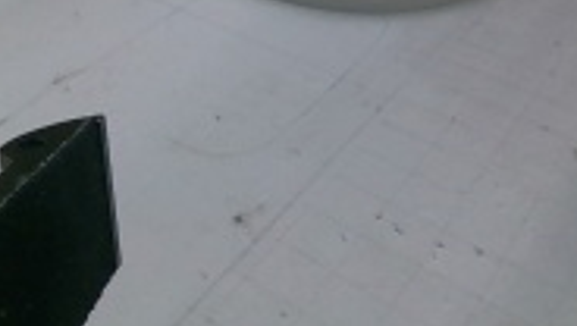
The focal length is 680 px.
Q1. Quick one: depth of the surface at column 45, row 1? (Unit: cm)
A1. 36.5 centimetres, roughly.

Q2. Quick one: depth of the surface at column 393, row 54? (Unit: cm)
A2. 33.5 centimetres, roughly.

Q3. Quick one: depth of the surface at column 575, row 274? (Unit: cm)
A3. 24.2 centimetres, roughly.

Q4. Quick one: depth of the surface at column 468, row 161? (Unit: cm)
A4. 28.3 centimetres, roughly.

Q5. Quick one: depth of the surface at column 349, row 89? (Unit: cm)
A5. 31.6 centimetres, roughly.

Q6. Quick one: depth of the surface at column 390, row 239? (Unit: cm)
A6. 25.4 centimetres, roughly.

